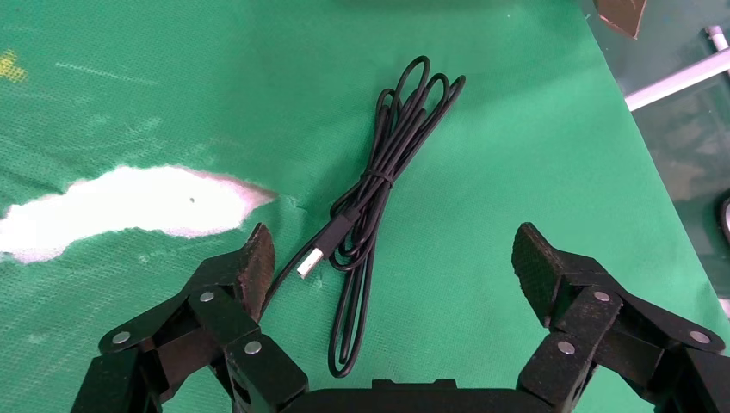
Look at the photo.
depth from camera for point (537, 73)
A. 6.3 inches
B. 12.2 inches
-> B
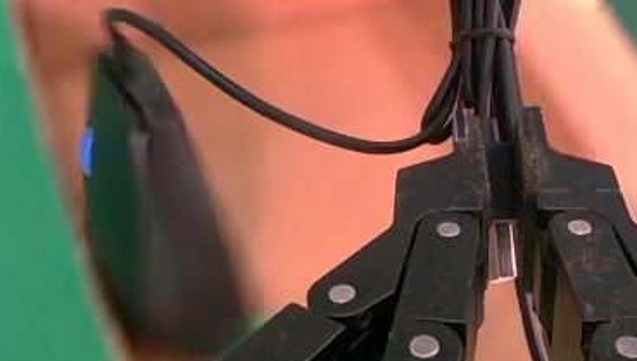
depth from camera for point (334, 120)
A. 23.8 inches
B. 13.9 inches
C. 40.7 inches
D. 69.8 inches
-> B
